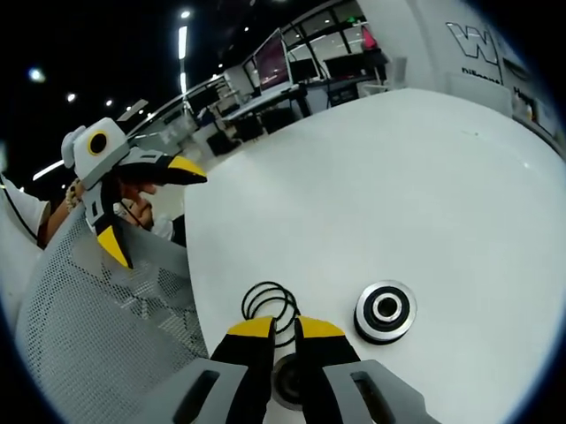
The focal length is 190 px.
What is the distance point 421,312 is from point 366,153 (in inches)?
9.67

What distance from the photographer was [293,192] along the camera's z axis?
25.3 cm

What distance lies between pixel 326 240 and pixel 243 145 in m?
3.37

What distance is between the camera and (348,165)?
0.839 ft

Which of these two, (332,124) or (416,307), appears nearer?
(416,307)

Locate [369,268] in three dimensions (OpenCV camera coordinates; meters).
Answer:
(0.070, 0.037, 0.142)

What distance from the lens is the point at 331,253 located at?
0.544 feet

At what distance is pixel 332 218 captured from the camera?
0.641 ft

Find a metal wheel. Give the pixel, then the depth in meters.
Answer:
[285, 382], 0.085 meters

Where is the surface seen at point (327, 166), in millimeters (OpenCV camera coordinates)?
(65, -87, 272)

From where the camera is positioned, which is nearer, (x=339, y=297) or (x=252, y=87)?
(x=339, y=297)

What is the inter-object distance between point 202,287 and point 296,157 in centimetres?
26.6

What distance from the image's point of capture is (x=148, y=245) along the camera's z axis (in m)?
0.22

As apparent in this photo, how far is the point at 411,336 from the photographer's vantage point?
0.296 feet

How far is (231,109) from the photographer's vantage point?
0.69 m

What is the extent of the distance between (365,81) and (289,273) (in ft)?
7.34

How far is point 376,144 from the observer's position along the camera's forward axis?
0.903 feet

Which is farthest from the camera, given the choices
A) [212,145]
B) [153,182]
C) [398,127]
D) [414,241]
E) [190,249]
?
[212,145]
